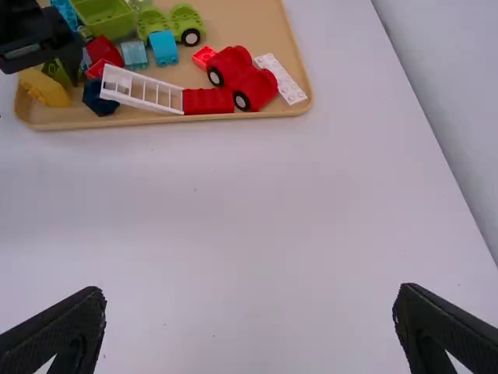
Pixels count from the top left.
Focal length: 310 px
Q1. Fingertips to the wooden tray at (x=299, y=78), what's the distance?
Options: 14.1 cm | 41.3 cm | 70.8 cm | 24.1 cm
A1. 41.3 cm

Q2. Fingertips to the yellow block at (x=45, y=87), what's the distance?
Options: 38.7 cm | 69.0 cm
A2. 38.7 cm

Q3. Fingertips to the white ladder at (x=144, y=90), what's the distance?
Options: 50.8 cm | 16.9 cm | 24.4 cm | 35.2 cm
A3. 35.2 cm

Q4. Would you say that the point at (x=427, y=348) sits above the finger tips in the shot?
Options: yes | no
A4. no

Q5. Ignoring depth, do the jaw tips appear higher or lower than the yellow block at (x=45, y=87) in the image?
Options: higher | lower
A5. lower

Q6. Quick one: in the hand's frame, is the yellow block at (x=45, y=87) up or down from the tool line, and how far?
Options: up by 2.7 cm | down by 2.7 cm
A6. up by 2.7 cm

